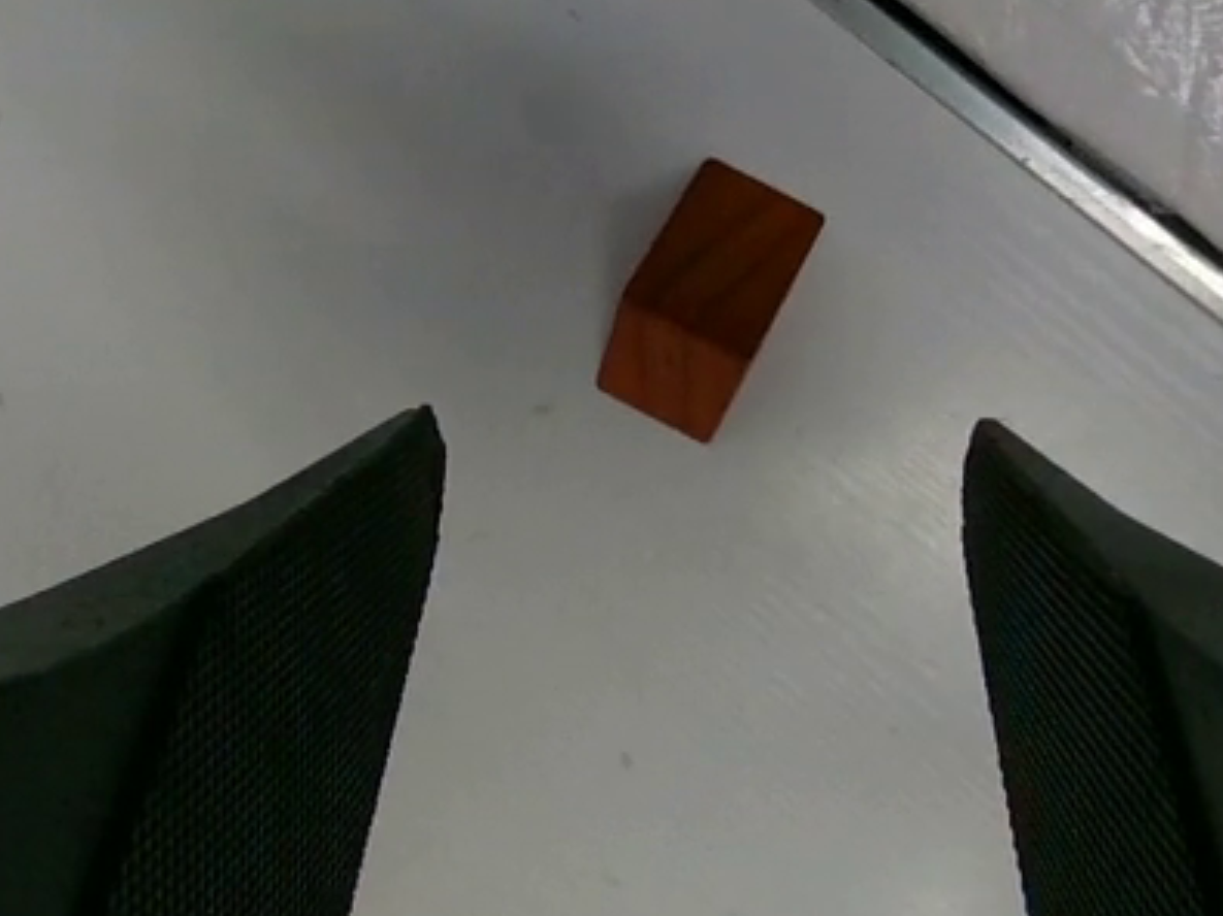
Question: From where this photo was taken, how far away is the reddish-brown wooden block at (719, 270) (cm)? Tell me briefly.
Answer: Roughly 25.0 cm.

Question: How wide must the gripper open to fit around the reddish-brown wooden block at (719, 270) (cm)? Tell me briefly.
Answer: Probably around 2.9 cm.

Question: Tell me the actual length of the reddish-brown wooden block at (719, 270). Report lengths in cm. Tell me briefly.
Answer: I'd put the reddish-brown wooden block at (719, 270) at 5.5 cm.

